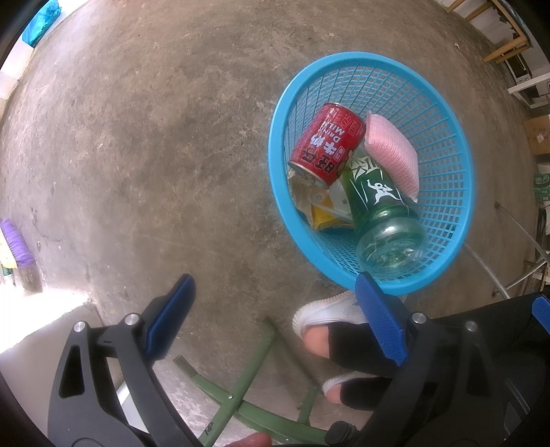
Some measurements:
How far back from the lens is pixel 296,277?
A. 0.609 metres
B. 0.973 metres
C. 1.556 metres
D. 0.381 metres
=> D
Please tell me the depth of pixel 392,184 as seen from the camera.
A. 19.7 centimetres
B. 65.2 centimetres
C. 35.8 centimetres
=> A
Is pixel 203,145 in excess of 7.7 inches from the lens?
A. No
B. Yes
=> B
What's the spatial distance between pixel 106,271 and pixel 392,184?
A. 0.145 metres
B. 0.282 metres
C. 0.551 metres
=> C
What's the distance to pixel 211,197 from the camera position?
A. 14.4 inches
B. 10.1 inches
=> A
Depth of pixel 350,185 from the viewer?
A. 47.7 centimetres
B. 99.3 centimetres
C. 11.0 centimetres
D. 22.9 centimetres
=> D
